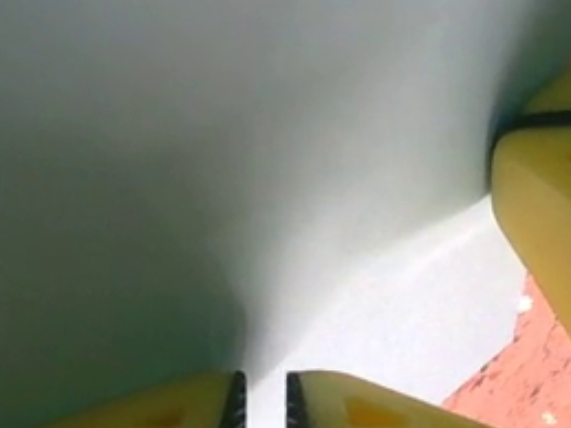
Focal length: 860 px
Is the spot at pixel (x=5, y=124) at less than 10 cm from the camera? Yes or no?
yes
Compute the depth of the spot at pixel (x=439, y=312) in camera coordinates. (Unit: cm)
12.4 cm
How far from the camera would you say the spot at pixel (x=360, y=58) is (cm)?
7.7 cm
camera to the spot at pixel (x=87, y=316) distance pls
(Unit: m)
0.073 m
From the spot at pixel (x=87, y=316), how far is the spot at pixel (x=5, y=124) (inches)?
0.9 in
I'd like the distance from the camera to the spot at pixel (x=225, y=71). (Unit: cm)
6.6 cm
